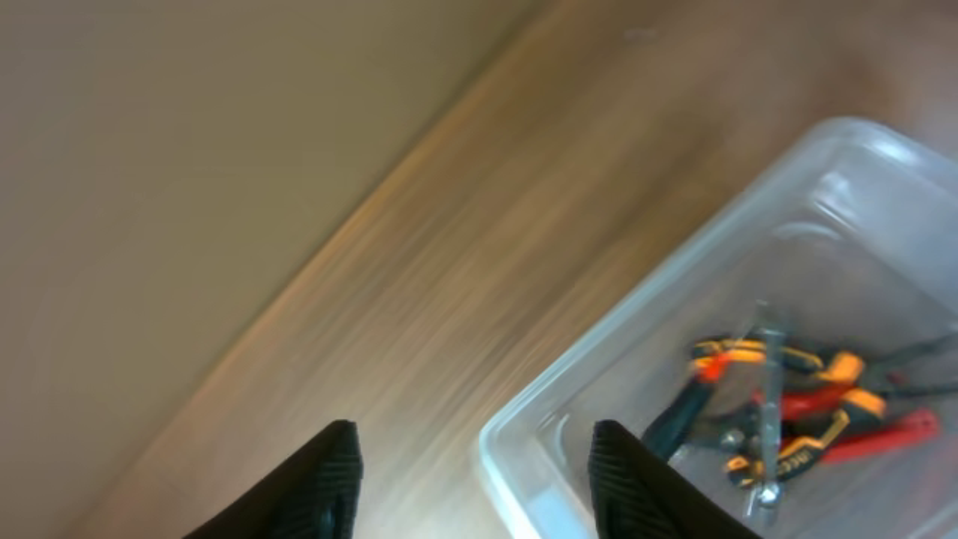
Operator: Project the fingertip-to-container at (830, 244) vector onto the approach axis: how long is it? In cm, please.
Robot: approx. 26.4 cm
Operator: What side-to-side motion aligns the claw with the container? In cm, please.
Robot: right by 26.3 cm
